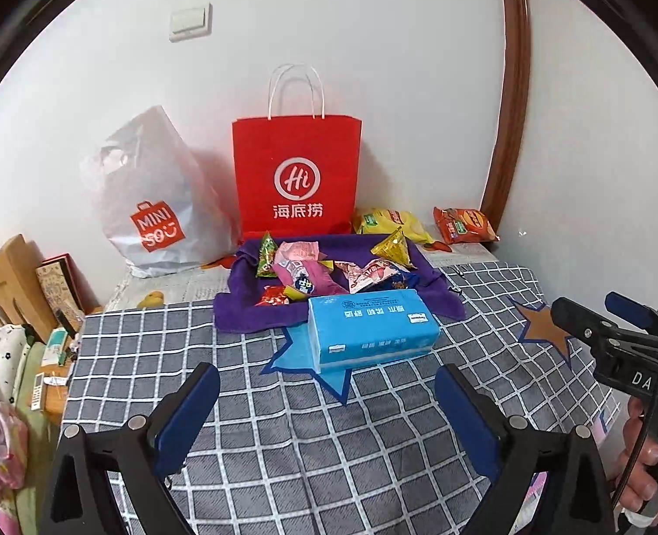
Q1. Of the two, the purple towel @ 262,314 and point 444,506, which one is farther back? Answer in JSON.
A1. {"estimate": "purple towel @ 262,314"}

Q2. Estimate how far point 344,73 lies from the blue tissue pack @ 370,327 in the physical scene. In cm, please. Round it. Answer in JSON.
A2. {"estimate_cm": 51}

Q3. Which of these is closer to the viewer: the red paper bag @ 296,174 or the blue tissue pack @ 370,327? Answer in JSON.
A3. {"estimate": "blue tissue pack"}

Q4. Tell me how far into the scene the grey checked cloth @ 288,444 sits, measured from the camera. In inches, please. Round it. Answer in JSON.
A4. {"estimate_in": 9}

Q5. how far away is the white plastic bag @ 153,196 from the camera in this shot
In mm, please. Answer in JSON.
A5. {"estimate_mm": 374}

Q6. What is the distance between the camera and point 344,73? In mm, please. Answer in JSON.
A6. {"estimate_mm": 464}

